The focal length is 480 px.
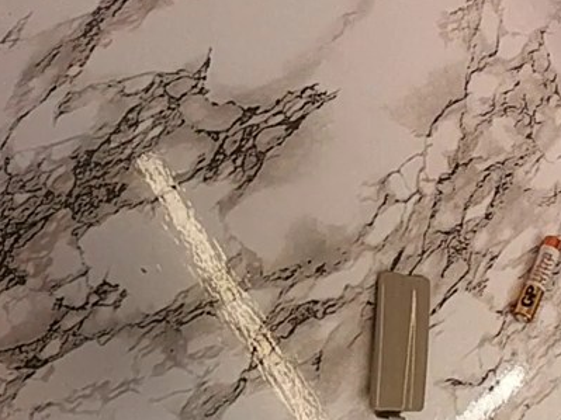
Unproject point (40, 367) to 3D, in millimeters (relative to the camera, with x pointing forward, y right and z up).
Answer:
(160, -93, -60)

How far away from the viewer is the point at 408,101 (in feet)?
0.696

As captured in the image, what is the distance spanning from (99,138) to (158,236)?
0.160ft

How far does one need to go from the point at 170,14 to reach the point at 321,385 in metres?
0.174

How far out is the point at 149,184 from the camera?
0.183 m

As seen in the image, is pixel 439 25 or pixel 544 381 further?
pixel 439 25

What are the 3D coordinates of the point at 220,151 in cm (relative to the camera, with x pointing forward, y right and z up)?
(19.1, -2.4, 2.4)

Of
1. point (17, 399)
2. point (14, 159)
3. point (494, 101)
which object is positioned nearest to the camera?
point (17, 399)

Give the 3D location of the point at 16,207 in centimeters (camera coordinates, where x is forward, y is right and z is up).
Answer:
(17.2, -10.7, 0.3)

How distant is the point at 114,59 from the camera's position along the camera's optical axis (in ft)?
0.633

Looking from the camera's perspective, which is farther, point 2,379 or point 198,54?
point 198,54

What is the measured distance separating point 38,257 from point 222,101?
3.90 inches

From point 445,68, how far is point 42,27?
0.193m

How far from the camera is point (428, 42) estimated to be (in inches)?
8.77

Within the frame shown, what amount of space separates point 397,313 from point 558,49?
192mm

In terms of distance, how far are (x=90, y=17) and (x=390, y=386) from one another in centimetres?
20.6

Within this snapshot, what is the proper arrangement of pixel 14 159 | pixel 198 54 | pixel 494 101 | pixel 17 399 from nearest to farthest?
pixel 17 399, pixel 14 159, pixel 198 54, pixel 494 101

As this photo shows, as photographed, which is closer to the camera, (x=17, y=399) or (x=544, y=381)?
(x=17, y=399)

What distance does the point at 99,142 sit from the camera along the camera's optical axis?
18.4cm

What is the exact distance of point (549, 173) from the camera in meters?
0.219

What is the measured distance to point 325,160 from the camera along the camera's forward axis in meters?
0.198

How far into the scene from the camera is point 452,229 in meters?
0.202

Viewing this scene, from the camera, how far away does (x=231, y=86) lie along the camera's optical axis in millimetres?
199
